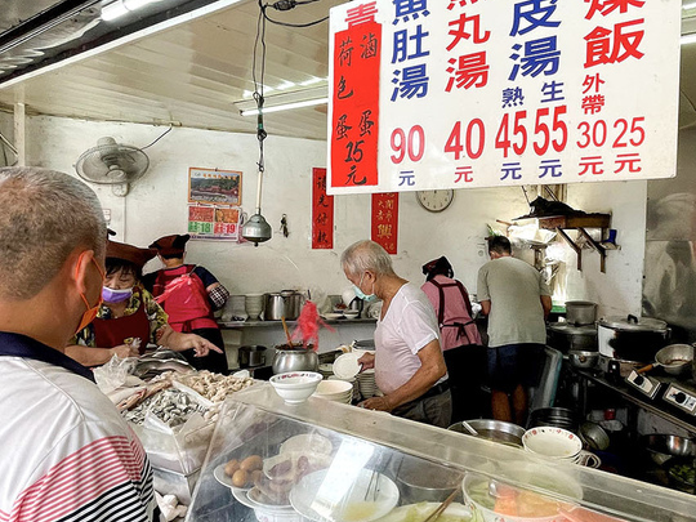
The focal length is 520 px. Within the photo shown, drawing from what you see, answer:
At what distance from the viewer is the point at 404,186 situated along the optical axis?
1.88 metres

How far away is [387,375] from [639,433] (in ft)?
8.94

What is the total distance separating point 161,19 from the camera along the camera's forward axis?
331 centimetres

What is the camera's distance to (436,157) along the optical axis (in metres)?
1.78

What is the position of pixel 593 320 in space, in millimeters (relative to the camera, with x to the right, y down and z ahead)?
(3293, 789, 6478)

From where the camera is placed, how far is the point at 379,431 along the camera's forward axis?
183cm

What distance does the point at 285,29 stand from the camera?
382cm

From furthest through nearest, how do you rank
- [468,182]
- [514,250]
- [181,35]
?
[514,250]
[181,35]
[468,182]

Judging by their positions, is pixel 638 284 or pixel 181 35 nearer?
pixel 181 35

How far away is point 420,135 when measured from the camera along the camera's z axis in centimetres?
184

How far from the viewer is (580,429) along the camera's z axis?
16.0 ft

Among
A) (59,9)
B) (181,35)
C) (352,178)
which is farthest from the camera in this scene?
(181,35)

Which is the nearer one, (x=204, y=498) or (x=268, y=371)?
(x=204, y=498)

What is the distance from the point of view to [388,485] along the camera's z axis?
1.74m

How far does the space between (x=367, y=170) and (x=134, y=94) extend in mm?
4744

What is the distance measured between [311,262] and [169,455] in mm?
5759

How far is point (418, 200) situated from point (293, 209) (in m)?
2.02

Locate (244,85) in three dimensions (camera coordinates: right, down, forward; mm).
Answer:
(-941, -1721, 5416)

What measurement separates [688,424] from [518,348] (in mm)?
2091

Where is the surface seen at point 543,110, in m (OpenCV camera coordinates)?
(0.60, -0.46, 1.50)

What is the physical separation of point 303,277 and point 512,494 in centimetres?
669

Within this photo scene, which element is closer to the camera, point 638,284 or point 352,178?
point 352,178

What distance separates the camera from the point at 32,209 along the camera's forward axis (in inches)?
54.1
